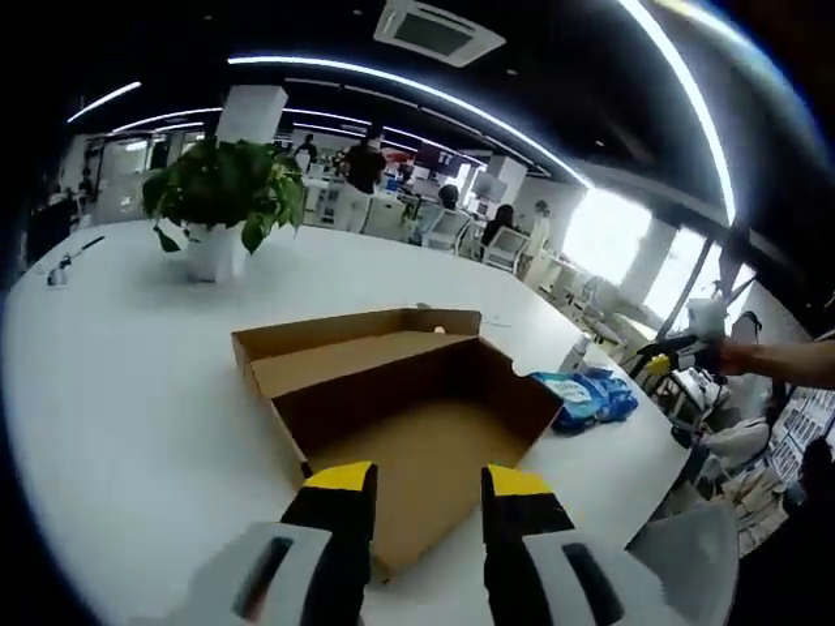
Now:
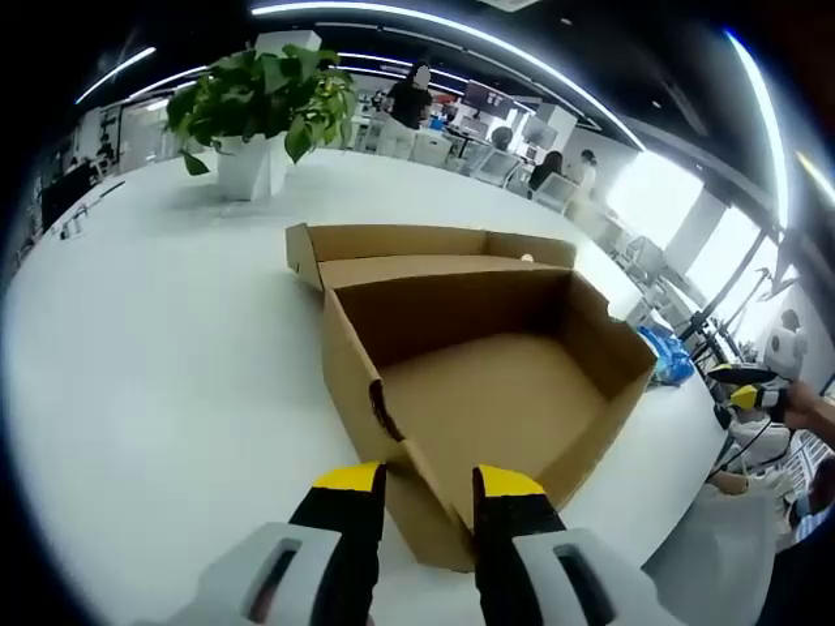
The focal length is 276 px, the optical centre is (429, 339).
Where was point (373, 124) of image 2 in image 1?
[332, 188]
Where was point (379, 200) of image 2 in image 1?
[326, 281]
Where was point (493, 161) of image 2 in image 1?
[445, 220]
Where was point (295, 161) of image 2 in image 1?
[251, 251]
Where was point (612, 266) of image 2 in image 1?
[553, 315]
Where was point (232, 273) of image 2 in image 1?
[204, 354]
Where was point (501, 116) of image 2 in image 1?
[451, 175]
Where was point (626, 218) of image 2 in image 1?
[579, 260]
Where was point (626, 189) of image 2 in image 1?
[577, 232]
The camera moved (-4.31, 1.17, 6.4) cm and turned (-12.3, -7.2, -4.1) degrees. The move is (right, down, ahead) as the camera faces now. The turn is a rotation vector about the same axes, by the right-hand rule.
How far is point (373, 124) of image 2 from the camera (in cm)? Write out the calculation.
Match in image 1: (332, 188)
Lens distortion: too large to triangulate
Estimated depth ≈ 205.8 cm
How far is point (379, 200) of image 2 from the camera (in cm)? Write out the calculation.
Match in image 1: (326, 281)
Lens distortion: too large to triangulate
Estimated depth ≈ 49.2 cm
